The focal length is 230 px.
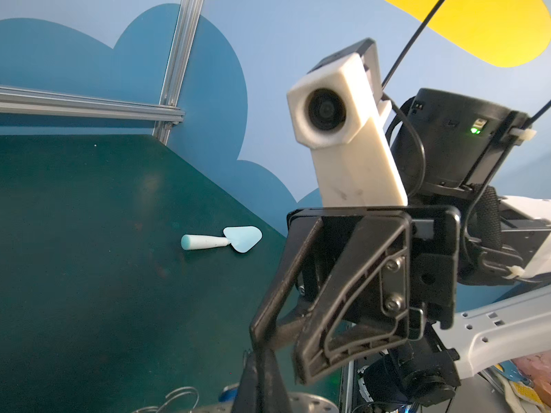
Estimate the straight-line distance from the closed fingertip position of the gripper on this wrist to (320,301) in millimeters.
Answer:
34

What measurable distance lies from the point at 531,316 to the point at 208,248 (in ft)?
1.562

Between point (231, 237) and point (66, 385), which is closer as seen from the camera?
point (66, 385)

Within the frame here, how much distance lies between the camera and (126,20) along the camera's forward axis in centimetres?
49.1

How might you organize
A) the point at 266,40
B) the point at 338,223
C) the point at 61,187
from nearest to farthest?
the point at 338,223
the point at 61,187
the point at 266,40

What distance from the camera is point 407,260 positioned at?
0.111 metres

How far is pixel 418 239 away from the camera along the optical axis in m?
0.124

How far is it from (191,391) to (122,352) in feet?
0.290

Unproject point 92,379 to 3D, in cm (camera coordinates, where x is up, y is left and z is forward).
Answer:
(-16.2, 18.4, 20.6)

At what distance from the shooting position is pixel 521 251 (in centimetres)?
20.3

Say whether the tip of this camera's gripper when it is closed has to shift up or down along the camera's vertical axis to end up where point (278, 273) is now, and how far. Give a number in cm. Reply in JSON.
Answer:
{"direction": "up", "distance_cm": 2.8}

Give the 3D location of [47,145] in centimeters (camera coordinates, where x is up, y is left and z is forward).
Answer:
(11.1, 43.9, 42.5)

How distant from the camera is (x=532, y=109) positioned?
1.556 feet

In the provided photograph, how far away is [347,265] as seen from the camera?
100mm

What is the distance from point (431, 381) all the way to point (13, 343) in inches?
18.54

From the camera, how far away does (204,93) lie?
0.656 meters

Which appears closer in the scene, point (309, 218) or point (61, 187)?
point (309, 218)

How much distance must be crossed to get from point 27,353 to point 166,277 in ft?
0.537

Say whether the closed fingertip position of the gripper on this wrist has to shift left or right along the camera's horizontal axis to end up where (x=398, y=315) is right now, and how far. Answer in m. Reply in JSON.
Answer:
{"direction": "right", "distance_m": 0.067}

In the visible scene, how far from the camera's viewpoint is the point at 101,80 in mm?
493

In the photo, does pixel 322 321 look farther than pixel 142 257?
No

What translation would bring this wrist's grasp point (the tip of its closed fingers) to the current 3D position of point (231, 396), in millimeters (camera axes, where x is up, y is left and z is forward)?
(-156, 46, 171)

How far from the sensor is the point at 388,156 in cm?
12.6

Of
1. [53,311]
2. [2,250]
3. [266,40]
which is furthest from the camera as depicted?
[266,40]

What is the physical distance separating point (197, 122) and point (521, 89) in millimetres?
704

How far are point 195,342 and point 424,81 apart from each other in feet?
2.010

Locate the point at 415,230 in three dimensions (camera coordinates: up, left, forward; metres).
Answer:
(-0.012, -0.072, 0.124)
